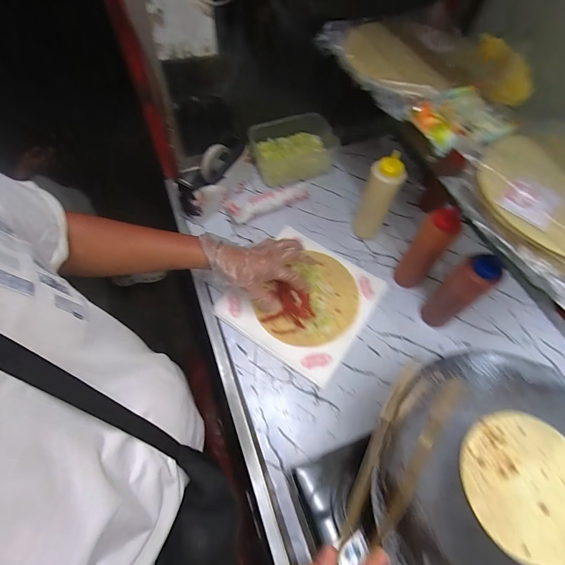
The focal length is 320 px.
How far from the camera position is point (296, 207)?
76.9cm

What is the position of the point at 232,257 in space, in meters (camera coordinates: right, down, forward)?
(-0.085, -0.042, 0.545)

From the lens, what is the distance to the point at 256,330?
1.985 ft

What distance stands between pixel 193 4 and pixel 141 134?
0.309 meters

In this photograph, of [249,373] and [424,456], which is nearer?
[424,456]

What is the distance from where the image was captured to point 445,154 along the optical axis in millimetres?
465

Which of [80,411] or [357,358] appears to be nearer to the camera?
[80,411]

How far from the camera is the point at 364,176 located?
822mm

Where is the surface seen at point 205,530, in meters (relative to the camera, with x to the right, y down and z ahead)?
(-0.097, 0.311, 0.398)

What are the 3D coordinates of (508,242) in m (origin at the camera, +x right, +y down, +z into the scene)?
(0.272, -0.048, 0.384)

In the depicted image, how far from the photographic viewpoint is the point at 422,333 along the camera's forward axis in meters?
0.613

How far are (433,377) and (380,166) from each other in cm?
38.7

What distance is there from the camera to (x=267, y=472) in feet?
1.611

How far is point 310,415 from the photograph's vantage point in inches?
21.01

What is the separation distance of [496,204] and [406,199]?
441 mm

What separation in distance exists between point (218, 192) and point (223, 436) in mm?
660

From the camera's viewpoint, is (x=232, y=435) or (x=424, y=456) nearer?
(x=424, y=456)

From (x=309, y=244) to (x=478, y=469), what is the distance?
478mm

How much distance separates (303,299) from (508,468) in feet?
1.254

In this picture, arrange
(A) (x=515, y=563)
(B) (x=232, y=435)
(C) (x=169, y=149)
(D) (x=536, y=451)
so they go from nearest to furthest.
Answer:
1. (A) (x=515, y=563)
2. (D) (x=536, y=451)
3. (C) (x=169, y=149)
4. (B) (x=232, y=435)

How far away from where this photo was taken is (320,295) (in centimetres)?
64.1

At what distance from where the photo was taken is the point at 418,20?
0.597 metres

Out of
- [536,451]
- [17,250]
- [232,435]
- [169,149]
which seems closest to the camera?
[17,250]
